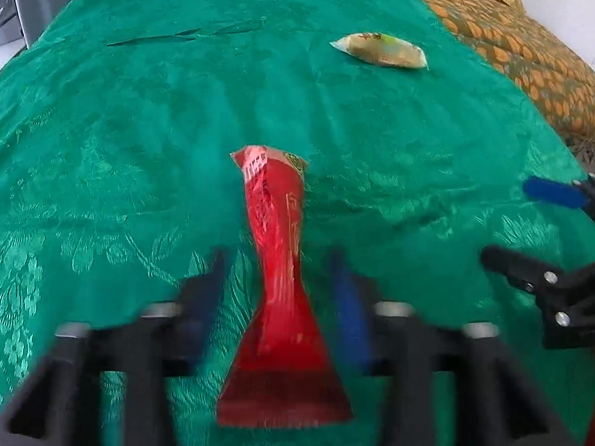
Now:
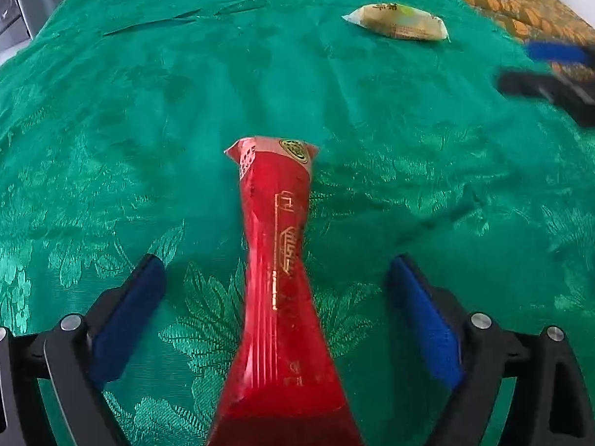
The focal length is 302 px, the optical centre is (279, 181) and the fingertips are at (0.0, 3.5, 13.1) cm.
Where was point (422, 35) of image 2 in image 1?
[402, 63]
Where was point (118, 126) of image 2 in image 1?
[126, 132]
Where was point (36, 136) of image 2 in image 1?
[44, 135]
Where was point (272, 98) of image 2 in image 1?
[265, 117]
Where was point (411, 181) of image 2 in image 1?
[384, 191]
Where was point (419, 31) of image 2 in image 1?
[400, 59]
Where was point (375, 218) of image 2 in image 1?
[351, 221]
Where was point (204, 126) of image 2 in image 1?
[204, 138]
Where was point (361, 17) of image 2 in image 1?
[348, 45]
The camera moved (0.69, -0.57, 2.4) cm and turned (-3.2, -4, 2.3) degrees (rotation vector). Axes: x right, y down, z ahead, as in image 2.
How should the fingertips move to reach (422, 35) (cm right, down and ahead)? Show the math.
Match in image 1: (402, 63)
Lens distortion: too large to triangulate
Depth ≈ 22.9 cm
Right of the camera ≈ 13.1 cm
Down from the camera ≈ -13.4 cm
Offset = (right, down, depth) − fingertips = (13.1, -13.4, 22.9) − (0.0, 3.5, 13.1) = (13.1, -16.9, 9.8) cm
Between the fingers? no
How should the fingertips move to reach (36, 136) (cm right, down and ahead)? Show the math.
Match in image 1: (44, 135)
Lens distortion: too large to triangulate
Depth ≈ 15.9 cm
Right of the camera ≈ -17.2 cm
Down from the camera ≈ -3.2 cm
Offset = (right, down, depth) − fingertips = (-17.2, -3.2, 15.9) − (0.0, 3.5, 13.1) = (-17.2, -6.7, 2.8) cm
Between the fingers? no
